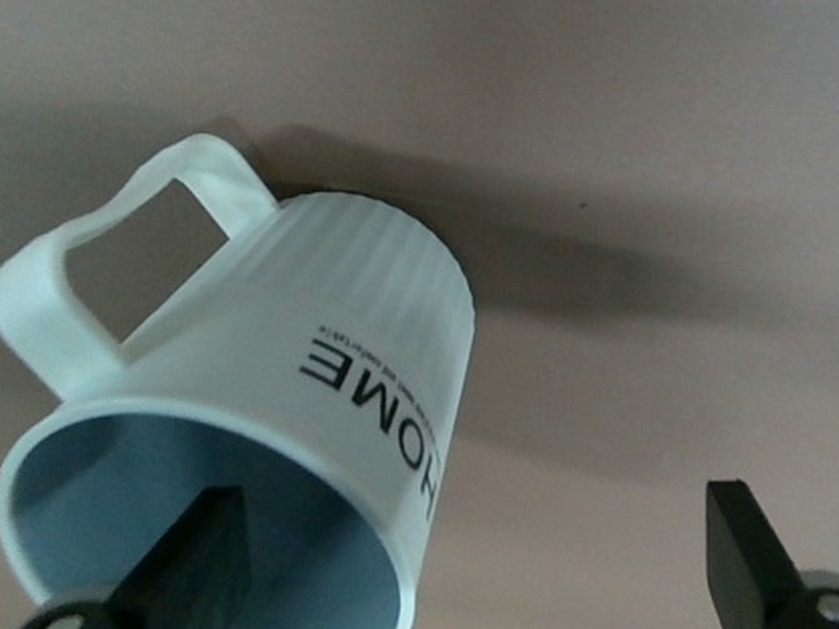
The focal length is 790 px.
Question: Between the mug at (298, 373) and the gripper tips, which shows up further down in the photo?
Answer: the gripper tips

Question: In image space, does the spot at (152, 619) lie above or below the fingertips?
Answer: below

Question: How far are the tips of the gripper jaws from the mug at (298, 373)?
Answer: 45 mm

